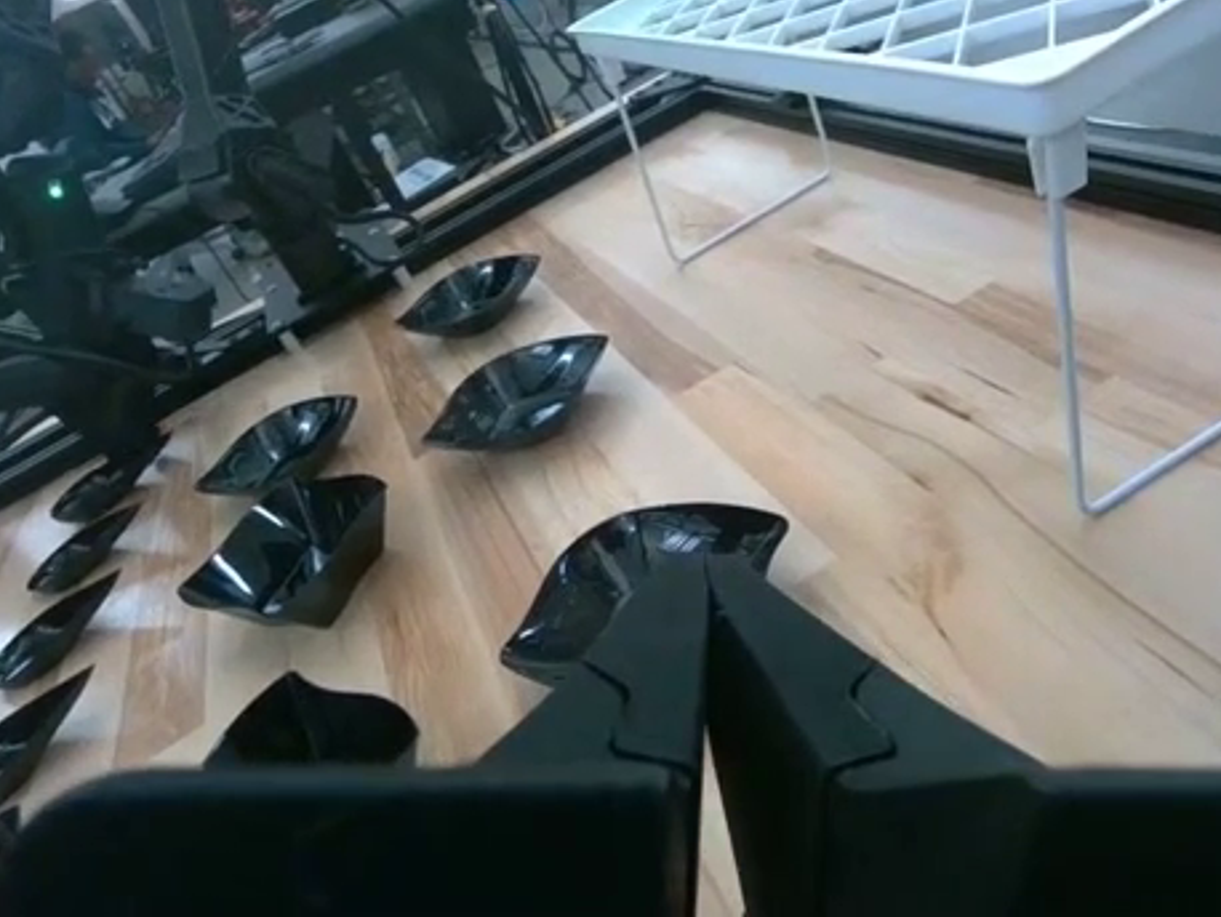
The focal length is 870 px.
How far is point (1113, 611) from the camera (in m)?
0.260
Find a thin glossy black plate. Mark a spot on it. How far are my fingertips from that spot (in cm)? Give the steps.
Where the fingertips would meet: at (704, 588), depth: about 10.9 cm
Thin glossy black plate: at (598, 571), depth: about 32.6 cm
Ahead = object depth - fingertip depth = 32.6 - 10.9 = 21.7 cm
Right of the fingertips: about -1.9 cm
Down from the fingertips: about 3.1 cm
Distance = sqrt(ahead^2 + right^2 + down^2) = sqrt(21.7^2 + (-1.9)^2 + 3.1^2) = 22.0 cm
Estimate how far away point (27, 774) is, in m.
0.421
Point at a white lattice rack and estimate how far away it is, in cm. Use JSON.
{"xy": [982, 41], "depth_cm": 25.3}
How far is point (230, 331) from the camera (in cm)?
77.2
